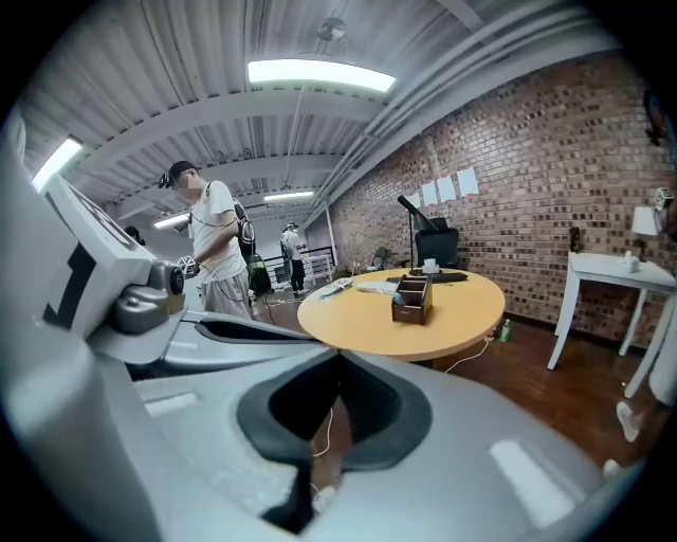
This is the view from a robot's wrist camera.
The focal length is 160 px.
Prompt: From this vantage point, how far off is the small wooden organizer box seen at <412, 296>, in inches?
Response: 19.4 in

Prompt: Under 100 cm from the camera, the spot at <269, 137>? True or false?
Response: False

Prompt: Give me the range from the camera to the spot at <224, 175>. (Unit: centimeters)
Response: 242.7 cm

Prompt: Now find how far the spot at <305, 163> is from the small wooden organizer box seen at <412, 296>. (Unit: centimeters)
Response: 348.5 cm

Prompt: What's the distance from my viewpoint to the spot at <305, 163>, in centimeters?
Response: 292.0 cm

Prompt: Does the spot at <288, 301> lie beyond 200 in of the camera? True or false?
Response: False

